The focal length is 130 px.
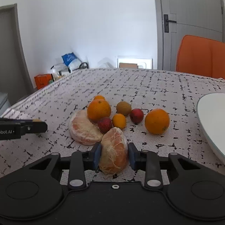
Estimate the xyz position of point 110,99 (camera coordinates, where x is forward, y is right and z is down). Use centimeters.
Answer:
(28.7, -0.5, -2.9)

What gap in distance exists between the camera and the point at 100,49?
67.49 inches

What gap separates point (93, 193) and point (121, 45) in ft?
5.88

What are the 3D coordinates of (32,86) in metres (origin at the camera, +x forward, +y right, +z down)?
(2.411, -1.716, -0.558)

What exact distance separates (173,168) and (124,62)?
174.8cm

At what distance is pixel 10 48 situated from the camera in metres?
1.77

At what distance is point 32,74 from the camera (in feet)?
7.69

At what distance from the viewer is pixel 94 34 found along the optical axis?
1.60 metres

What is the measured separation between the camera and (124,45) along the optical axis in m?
1.57

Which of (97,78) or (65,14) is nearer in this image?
(97,78)

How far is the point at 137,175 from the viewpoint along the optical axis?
5.48 inches

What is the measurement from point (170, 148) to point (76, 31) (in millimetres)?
2045

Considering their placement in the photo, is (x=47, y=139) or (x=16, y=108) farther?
(x=16, y=108)

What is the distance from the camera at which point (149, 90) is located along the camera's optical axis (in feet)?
1.01

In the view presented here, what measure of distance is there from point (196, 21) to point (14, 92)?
3217 millimetres

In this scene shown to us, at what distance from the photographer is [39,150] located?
18.5 cm

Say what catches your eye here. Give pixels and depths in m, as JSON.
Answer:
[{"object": "white plate", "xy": [221, 117], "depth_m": 0.184}, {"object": "brown fruit", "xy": [123, 108], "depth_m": 0.231}]

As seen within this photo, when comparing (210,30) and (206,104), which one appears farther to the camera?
(210,30)
